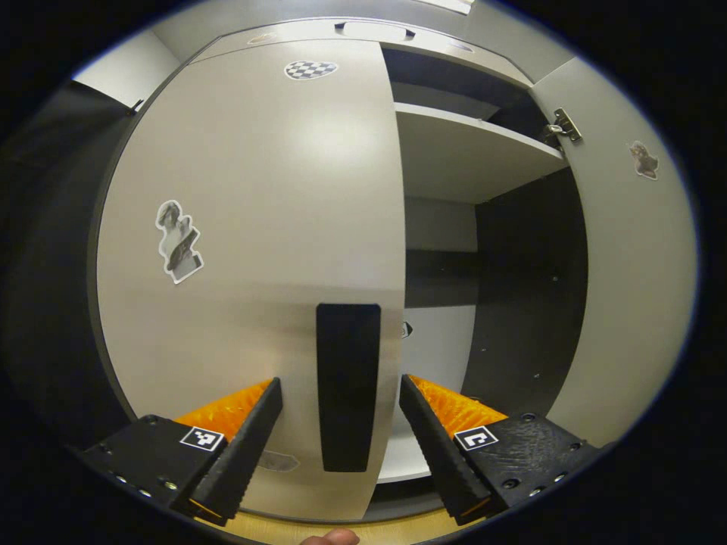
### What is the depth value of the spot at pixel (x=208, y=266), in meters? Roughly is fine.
about 0.13 meters

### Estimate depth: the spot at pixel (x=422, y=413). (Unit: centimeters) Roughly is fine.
about 10 centimeters

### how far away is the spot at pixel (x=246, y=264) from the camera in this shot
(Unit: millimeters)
about 133 millimeters

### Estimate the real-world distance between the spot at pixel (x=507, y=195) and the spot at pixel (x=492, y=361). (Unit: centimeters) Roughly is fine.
about 35 centimeters

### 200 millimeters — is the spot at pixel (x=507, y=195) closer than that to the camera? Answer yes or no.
no

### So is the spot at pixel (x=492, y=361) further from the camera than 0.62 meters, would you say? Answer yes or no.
no

